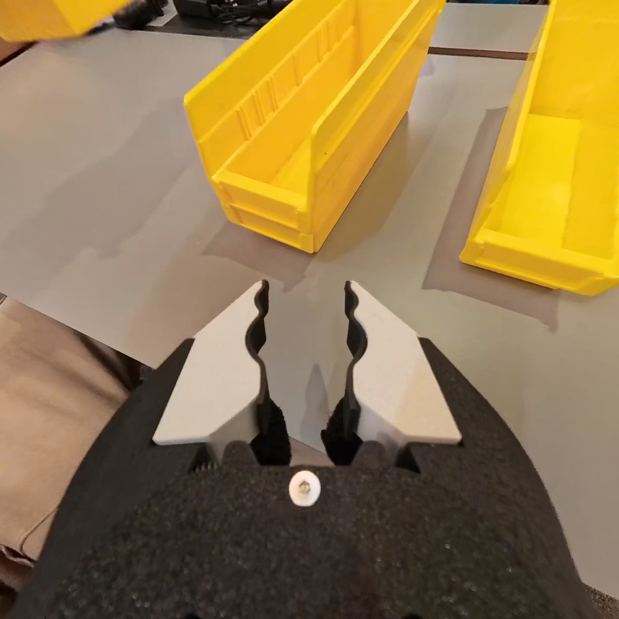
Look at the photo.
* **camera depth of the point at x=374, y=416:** 6.7 cm
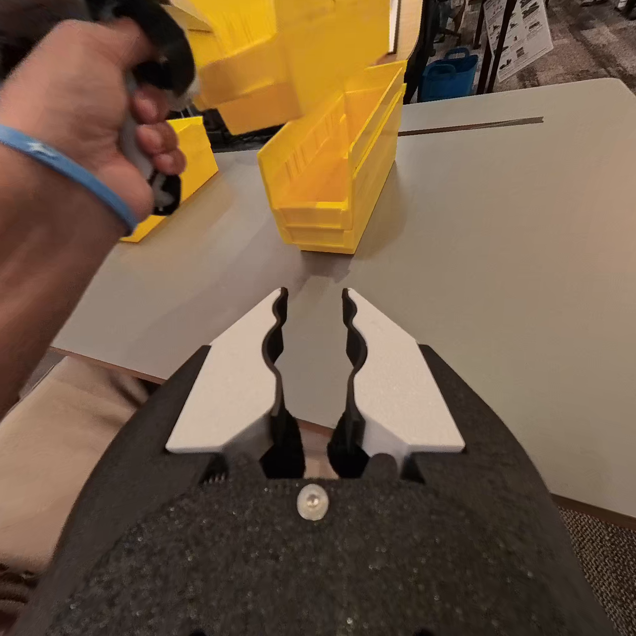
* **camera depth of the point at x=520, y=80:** 212.8 cm
